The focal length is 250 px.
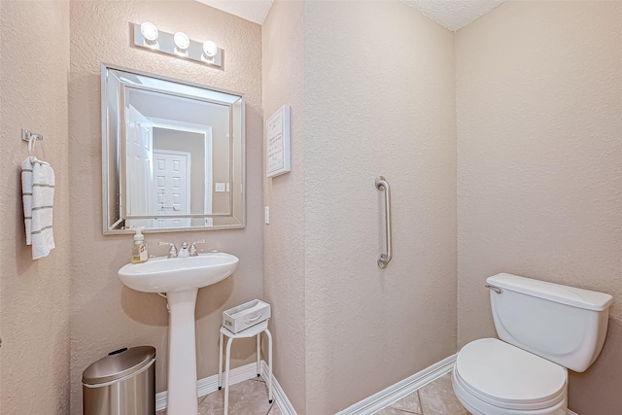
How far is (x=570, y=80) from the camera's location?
130 cm

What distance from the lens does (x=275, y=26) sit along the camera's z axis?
153 centimetres

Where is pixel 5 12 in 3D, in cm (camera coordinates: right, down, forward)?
(-97, -62, 79)

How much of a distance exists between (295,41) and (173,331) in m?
1.64

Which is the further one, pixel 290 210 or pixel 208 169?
pixel 208 169

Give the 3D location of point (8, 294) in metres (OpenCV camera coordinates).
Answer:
(-0.99, 0.29, 0.81)

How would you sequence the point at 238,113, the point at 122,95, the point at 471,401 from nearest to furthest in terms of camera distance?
1. the point at 471,401
2. the point at 122,95
3. the point at 238,113

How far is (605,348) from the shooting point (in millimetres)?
1228

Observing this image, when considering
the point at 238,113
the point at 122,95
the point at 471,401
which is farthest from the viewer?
the point at 238,113

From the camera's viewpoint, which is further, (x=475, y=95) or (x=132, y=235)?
(x=475, y=95)

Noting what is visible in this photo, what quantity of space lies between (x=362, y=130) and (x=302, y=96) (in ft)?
1.25

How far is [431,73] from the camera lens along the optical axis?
1665 mm

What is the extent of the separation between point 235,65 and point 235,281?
145 centimetres

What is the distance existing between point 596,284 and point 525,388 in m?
0.70

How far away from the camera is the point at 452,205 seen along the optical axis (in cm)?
179

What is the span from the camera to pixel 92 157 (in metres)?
1.32

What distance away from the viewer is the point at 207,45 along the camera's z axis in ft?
4.99

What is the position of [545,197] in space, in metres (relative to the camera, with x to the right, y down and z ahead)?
(1.32, -0.05, 1.39)

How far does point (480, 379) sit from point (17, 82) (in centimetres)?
211

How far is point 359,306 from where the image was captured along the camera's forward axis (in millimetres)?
1362

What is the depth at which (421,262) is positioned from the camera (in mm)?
1607

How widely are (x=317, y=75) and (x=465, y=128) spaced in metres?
1.20

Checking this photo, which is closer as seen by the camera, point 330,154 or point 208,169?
point 330,154
